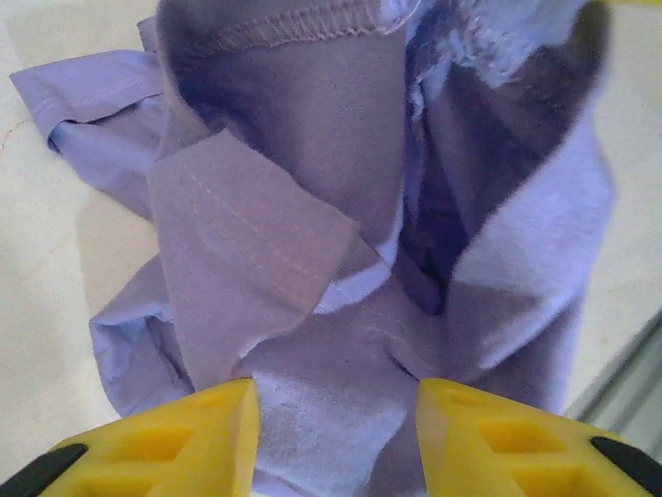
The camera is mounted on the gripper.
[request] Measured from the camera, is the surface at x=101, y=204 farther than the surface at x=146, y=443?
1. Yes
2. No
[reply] 1.
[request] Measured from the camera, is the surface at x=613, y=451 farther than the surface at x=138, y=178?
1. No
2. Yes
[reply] 1.
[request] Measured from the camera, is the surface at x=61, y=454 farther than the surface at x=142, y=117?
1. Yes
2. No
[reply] 2.
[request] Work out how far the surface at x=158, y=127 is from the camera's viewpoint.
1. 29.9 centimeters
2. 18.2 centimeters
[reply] 1.
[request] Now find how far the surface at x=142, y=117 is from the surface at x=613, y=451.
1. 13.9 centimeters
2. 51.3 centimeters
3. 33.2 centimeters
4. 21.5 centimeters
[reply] 3.
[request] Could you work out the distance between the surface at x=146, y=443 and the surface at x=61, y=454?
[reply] 1.3 centimeters
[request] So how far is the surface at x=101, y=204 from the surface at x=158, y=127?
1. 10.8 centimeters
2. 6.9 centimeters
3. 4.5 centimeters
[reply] 2.
